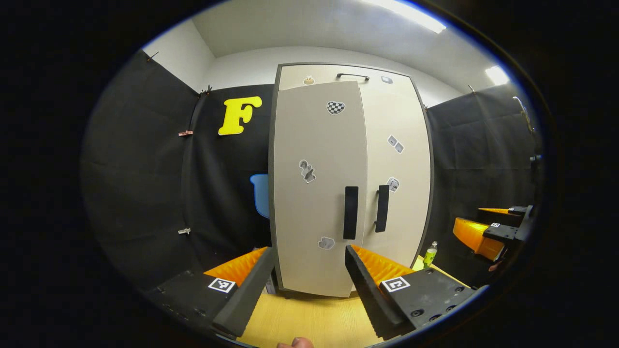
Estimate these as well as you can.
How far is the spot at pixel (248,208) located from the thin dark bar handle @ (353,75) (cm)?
~98.1 centimeters
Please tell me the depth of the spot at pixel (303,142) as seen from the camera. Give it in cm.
~39.3 centimeters
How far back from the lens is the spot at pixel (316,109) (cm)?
~37.5 centimeters
